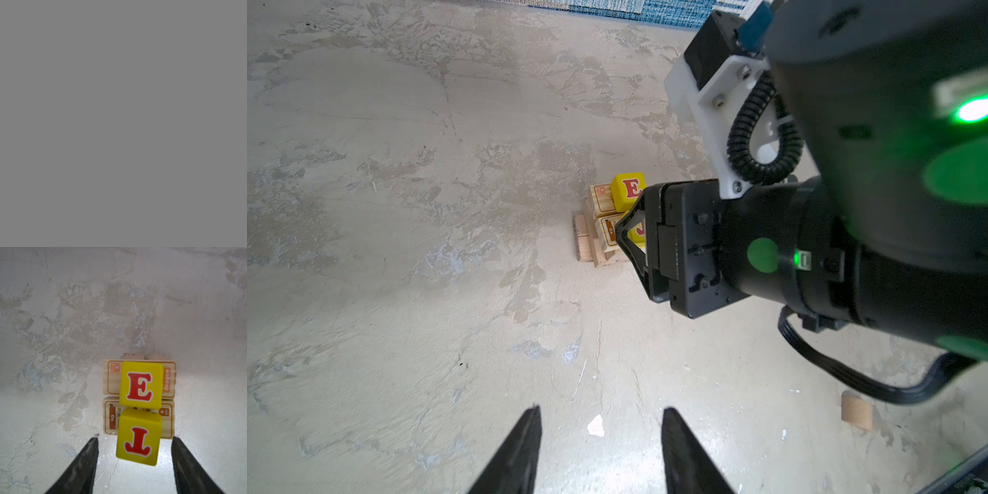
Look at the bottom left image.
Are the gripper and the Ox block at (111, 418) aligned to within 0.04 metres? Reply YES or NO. YES
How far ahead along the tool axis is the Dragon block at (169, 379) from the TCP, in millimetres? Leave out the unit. 34
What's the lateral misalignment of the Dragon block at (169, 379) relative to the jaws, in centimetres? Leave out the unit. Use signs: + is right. 2.9
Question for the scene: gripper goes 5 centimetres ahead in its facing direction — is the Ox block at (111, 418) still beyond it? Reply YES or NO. NO
